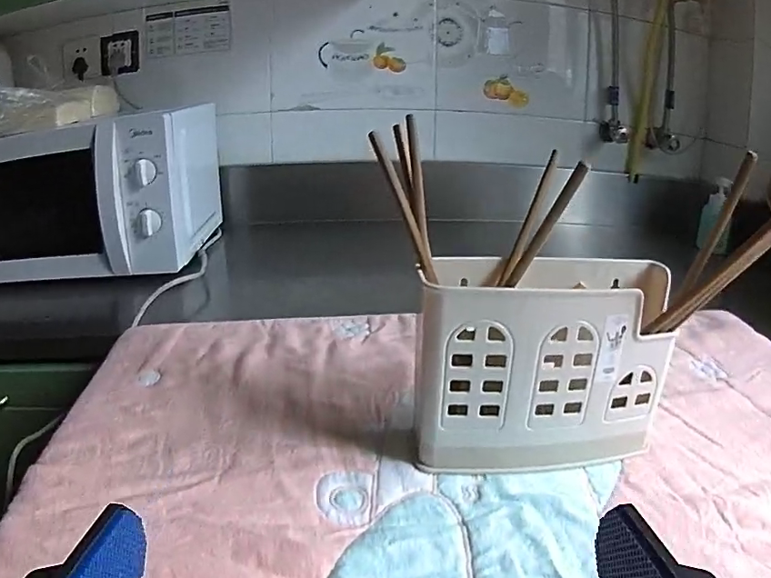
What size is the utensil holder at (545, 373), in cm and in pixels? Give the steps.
Physical span ~ 15.6 cm
Edges: (545, 258), (545, 468)
Span in pixels = 468 - 258 = 210 px
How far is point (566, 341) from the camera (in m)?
0.356
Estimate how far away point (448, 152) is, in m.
1.103
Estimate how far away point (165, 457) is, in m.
0.411
